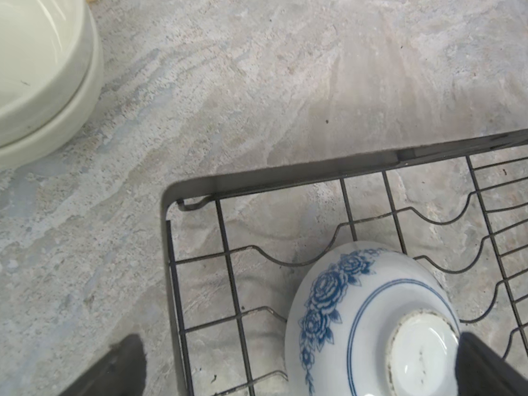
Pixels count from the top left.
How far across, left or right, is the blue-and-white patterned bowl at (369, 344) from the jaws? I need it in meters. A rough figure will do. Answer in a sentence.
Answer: I need to move sideways to line up with the blue-and-white patterned bowl at (369, 344), and the move is 0.03 meters right.
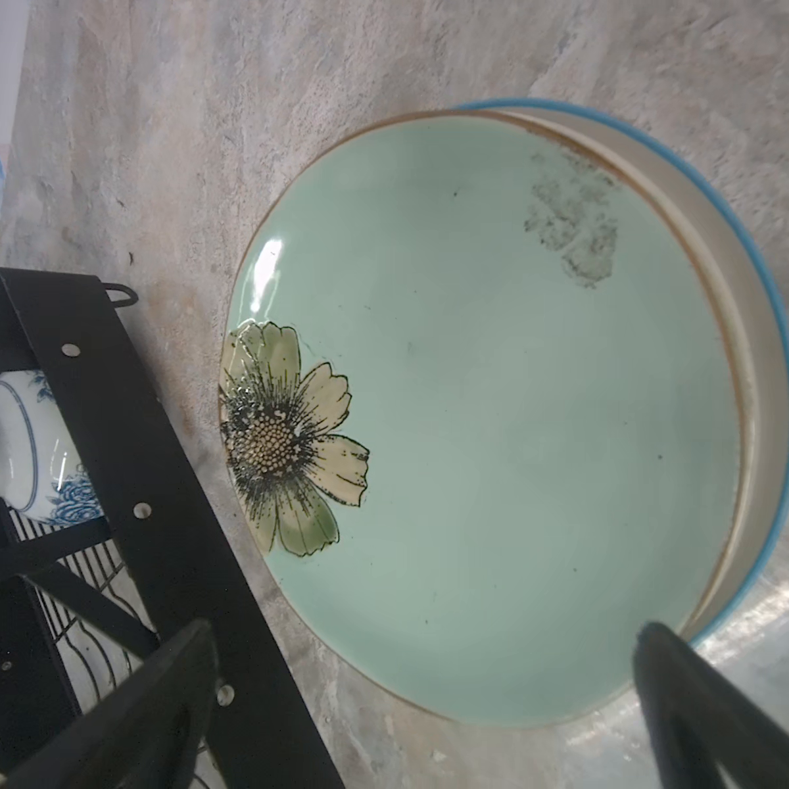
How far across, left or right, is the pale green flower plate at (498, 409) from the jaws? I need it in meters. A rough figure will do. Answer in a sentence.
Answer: I need to move sideways to line up with the pale green flower plate at (498, 409), and the move is 0.03 meters right.
